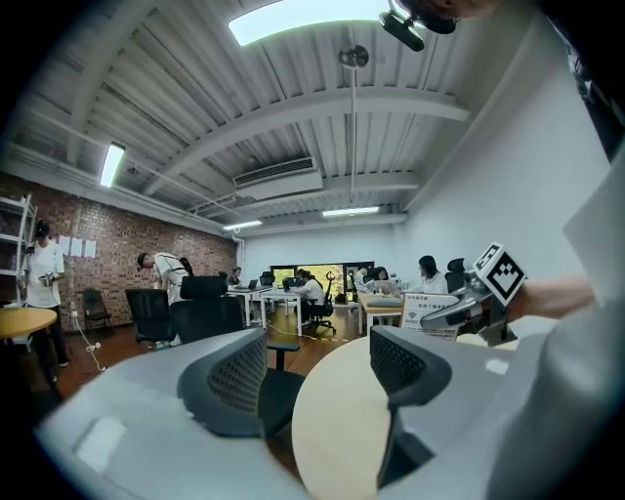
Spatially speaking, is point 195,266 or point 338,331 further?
point 195,266

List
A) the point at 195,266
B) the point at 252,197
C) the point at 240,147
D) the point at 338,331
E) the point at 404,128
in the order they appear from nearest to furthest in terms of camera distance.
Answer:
1. the point at 404,128
2. the point at 240,147
3. the point at 338,331
4. the point at 252,197
5. the point at 195,266

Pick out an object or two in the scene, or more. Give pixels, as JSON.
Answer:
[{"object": "brick wall", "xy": [98, 240]}]

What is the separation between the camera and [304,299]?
8.027 ft

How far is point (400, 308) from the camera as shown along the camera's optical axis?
47.52 inches

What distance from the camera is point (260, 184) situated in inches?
86.12

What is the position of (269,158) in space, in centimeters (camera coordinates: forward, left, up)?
(200.9, 75.1, 152.0)

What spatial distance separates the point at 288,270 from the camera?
461.3cm

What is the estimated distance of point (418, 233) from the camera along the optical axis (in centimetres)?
279.0

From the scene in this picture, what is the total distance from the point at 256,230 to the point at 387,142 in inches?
151.06

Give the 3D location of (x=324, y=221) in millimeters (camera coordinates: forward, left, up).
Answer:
(3815, -199, 909)

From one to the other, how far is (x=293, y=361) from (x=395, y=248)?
12.283ft

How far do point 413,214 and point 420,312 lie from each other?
3.478m

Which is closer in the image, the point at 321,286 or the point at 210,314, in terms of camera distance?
the point at 210,314

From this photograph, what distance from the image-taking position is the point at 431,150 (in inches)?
64.32

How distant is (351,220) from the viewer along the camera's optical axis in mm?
3621

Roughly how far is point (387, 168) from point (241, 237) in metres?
4.760

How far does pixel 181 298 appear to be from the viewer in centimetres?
69.0
